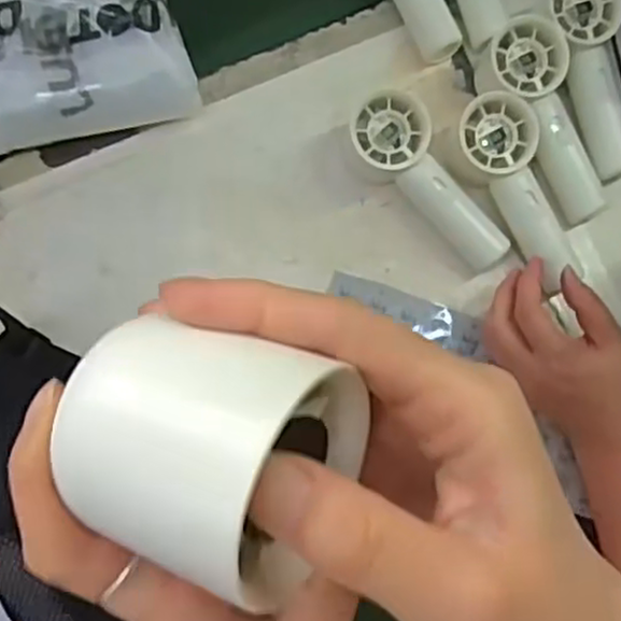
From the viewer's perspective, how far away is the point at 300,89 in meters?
0.596

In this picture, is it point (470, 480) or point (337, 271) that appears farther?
point (337, 271)

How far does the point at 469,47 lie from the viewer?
59.7 centimetres

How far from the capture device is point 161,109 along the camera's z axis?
0.568 metres

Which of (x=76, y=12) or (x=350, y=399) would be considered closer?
(x=350, y=399)

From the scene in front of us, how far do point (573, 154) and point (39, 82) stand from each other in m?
0.381

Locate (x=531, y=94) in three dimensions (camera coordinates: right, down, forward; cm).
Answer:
(15.9, -15.4, 55.4)

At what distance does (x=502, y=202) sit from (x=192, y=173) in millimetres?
232

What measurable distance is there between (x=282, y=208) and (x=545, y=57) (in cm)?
21.9

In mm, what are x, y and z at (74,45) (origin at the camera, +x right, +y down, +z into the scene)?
(-162, -181, 553)

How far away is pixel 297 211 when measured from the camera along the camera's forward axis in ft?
1.913

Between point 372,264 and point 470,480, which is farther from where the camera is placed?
point 372,264

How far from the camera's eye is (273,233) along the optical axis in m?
0.580

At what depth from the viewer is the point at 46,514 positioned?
0.171m

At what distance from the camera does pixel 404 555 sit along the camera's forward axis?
14.7cm

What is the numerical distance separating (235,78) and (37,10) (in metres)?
0.143

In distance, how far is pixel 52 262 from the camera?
575 mm

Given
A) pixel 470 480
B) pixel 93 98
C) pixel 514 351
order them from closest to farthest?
pixel 470 480 → pixel 514 351 → pixel 93 98

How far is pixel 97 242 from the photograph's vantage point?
0.579 metres

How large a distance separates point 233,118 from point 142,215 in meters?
0.099

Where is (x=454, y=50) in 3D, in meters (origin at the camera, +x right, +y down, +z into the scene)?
(0.111, -0.196, 0.591)

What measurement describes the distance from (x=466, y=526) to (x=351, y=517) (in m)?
0.032

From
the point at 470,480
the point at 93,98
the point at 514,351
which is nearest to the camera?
the point at 470,480
